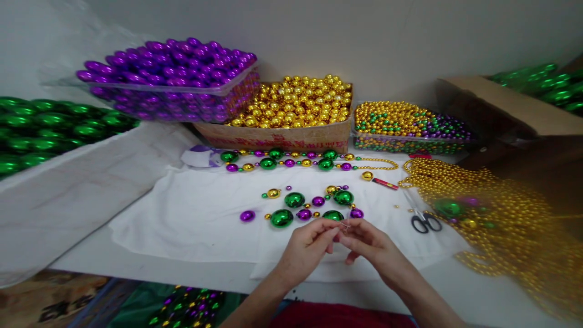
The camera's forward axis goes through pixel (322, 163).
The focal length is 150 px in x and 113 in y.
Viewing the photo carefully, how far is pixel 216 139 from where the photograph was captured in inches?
21.50

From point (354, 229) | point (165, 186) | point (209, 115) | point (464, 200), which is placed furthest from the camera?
point (165, 186)

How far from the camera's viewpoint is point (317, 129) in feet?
1.43

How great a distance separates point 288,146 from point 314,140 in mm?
115

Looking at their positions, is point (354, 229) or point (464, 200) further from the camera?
point (464, 200)

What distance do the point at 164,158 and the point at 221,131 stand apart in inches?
8.97

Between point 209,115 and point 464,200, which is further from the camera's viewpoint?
point 209,115

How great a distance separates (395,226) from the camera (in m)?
0.37

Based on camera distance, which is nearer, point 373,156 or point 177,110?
point 177,110

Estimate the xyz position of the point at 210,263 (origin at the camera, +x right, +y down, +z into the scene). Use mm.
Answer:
(-248, 294, 325)

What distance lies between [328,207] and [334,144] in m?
0.28

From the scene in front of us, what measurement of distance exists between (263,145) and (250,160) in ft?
0.33

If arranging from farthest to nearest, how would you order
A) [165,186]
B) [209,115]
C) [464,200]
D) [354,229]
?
1. [165,186]
2. [209,115]
3. [464,200]
4. [354,229]

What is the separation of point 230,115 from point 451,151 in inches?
29.96

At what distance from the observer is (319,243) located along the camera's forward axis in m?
0.22

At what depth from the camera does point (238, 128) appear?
1.474 feet

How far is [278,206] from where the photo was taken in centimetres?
41.6

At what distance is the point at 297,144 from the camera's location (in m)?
0.51

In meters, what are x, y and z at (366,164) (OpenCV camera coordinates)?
(0.163, 0.001, 0.539)

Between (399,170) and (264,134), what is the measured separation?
47.9 cm

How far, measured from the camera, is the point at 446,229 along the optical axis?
0.36m

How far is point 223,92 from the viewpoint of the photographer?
33.9 cm

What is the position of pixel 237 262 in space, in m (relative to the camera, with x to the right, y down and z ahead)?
(-0.188, 0.289, 0.324)
